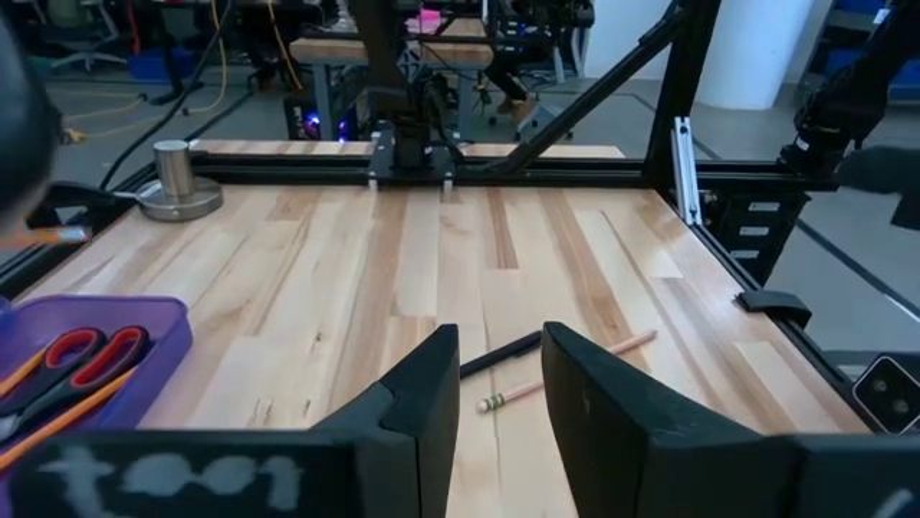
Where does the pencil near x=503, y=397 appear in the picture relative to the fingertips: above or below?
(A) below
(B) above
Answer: (A)
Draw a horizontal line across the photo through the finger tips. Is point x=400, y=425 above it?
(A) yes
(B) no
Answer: (B)
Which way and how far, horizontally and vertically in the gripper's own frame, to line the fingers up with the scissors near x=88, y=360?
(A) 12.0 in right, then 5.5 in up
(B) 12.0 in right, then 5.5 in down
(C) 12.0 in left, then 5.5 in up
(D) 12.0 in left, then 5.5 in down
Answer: (D)
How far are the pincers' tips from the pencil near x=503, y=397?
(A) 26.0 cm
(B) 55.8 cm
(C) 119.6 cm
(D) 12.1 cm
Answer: (A)
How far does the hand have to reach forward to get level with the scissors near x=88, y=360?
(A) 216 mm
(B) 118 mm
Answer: (A)
